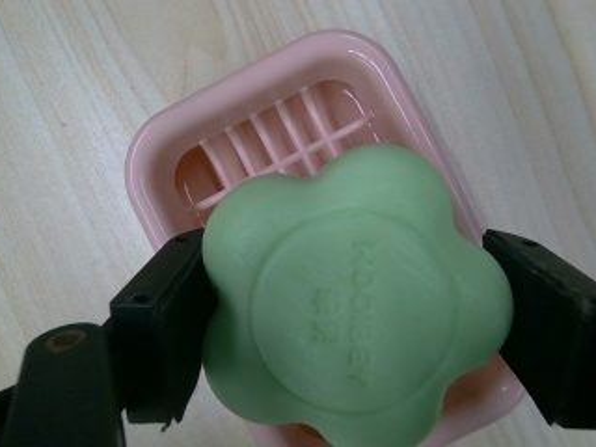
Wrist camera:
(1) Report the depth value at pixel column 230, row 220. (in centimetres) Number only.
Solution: 7
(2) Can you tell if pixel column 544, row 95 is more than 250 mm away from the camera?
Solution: nope
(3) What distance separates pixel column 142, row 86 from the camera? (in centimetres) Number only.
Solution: 15
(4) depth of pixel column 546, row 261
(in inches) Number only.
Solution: 3
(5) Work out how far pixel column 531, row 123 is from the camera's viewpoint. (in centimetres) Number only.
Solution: 14
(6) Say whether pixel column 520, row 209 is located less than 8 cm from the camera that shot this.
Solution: nope
